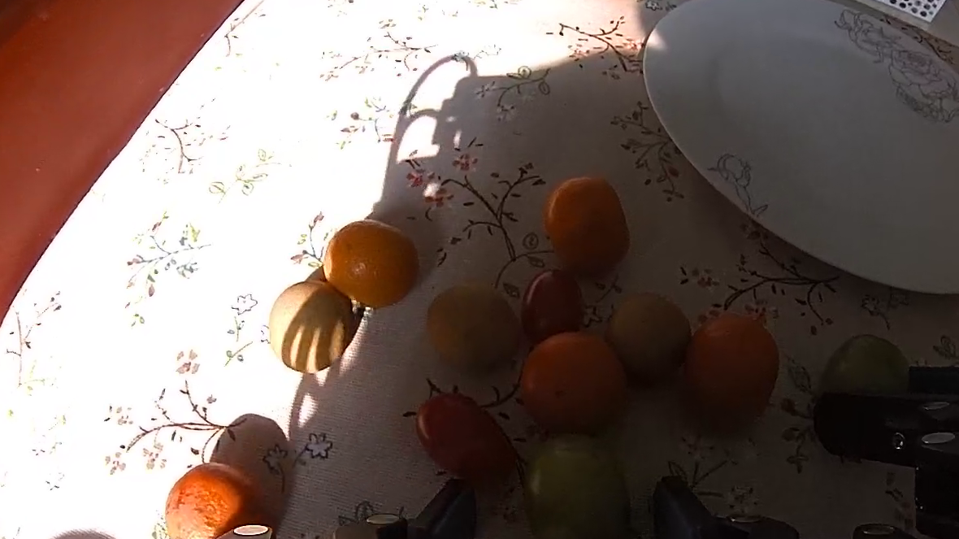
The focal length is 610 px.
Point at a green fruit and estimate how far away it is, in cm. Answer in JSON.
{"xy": [577, 494], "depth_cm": 15.1}
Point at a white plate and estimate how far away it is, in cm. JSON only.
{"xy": [835, 135], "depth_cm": 25.1}
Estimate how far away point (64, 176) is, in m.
0.214
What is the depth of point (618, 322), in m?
0.179
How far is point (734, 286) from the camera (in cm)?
21.2
